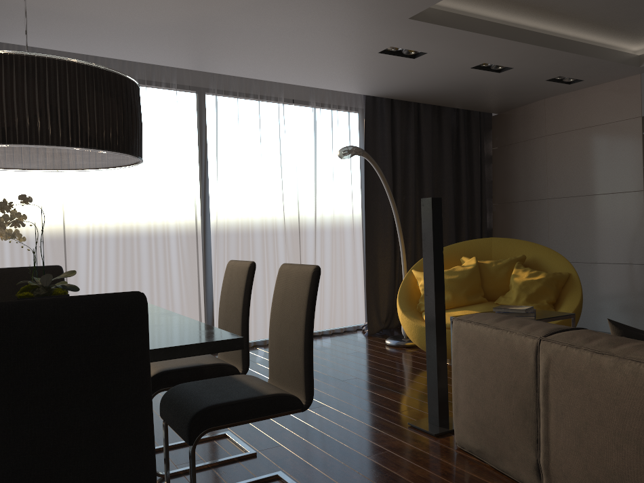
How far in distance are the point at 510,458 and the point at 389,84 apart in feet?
13.2

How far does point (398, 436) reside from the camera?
10.3 ft

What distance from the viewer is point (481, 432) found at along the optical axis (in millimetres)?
2613

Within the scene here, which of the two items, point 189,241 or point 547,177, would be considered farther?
point 547,177

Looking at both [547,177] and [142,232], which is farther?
[547,177]

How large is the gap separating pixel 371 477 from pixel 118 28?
3267 mm

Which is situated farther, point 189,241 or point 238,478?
point 189,241

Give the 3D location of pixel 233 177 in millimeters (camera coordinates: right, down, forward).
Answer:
(-839, -611, 5826)

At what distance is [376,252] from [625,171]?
2617 millimetres

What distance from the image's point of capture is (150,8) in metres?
3.76

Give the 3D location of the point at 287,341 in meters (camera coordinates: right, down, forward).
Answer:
(-0.14, 0.42, 2.52)

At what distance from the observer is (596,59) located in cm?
486

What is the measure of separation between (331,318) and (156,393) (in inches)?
146

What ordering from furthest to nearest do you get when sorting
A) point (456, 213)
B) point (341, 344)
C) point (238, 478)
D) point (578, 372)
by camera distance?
point (456, 213) → point (341, 344) → point (238, 478) → point (578, 372)

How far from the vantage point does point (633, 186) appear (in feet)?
17.9

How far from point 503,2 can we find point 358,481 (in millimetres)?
3328

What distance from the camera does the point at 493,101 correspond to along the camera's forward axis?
649 centimetres

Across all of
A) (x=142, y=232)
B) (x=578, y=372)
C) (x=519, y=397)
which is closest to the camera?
(x=578, y=372)

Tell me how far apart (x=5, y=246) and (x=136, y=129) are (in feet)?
9.66

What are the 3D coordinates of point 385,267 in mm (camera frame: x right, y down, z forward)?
(682, 284, 6375)

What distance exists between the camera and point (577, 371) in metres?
2.05

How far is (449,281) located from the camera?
193 inches

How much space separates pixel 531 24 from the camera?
4564mm
